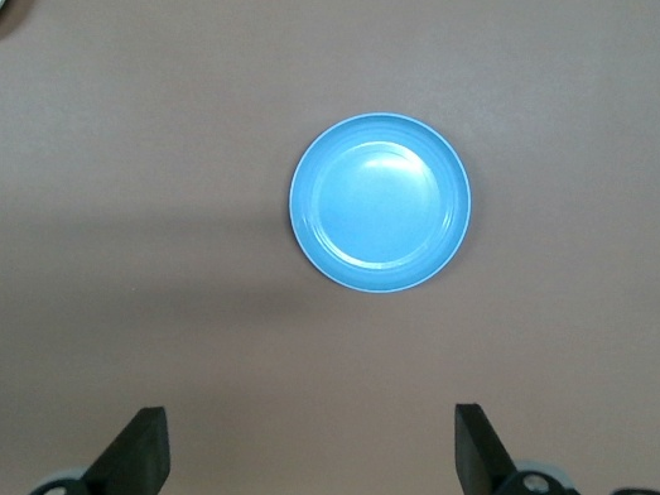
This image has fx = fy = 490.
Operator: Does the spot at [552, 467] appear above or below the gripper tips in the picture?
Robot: below
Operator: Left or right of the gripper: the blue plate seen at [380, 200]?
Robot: right
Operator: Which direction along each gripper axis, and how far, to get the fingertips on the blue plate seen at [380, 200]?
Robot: 5.5 centimetres right; 5.3 centimetres up; 39.6 centimetres forward
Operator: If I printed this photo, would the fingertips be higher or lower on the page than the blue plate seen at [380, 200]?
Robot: lower
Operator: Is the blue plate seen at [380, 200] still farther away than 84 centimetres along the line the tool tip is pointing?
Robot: no
